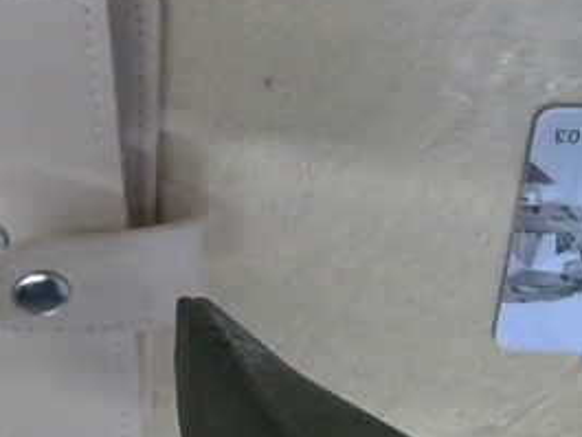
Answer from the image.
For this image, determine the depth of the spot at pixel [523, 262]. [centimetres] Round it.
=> That's 20 cm.
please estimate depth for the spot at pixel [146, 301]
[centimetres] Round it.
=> It's 18 cm away.
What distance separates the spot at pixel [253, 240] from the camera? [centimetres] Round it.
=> I'd say 19 cm.
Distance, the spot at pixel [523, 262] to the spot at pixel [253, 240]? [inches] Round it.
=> I get 2 in.
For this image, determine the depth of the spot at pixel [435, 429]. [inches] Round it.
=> It's roughly 9 in from the lens.
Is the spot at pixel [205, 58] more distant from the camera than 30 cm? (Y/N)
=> N
